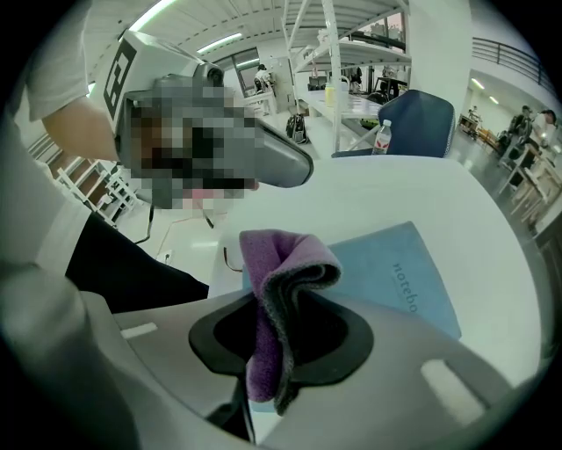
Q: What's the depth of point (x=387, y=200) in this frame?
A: Roughly 16.5 centimeters.
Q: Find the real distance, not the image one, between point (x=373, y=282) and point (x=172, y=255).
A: Best guess: 151.3 centimeters.
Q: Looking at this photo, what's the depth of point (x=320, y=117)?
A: Roughly 201.6 centimeters.
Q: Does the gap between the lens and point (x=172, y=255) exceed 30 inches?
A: yes
